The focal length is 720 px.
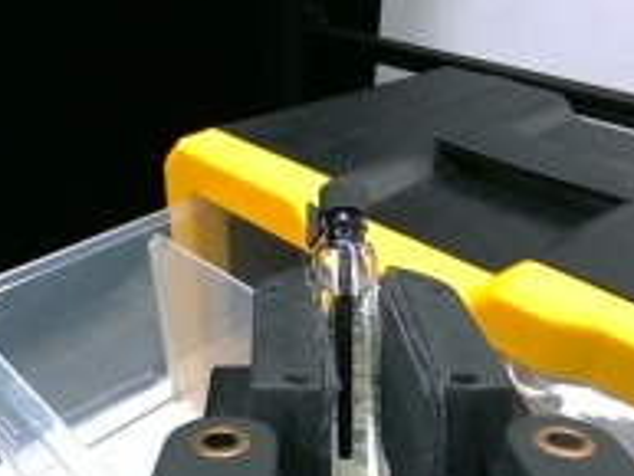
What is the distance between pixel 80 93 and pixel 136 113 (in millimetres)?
122

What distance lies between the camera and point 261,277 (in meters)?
0.257

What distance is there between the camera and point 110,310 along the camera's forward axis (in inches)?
9.06

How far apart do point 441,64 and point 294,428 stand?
123.1 cm

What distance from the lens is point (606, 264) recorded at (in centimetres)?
17.1

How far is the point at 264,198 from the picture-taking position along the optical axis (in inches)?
8.36

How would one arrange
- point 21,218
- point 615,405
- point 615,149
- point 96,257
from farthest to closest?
point 21,218 → point 615,149 → point 96,257 → point 615,405

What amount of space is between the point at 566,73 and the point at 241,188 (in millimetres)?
1268

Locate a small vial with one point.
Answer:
(349, 369)

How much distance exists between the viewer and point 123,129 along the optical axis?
134.9 centimetres

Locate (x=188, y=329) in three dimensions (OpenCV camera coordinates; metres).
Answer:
(-0.043, 0.031, 0.237)

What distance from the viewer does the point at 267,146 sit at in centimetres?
23.4

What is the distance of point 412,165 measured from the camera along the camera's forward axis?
232mm

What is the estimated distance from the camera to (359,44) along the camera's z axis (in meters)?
1.339

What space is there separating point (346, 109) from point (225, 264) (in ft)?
0.238

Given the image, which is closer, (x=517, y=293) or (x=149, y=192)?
(x=517, y=293)

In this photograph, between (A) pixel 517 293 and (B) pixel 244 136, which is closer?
(A) pixel 517 293

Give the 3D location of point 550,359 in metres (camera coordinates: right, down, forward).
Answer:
(0.051, 0.027, 0.157)
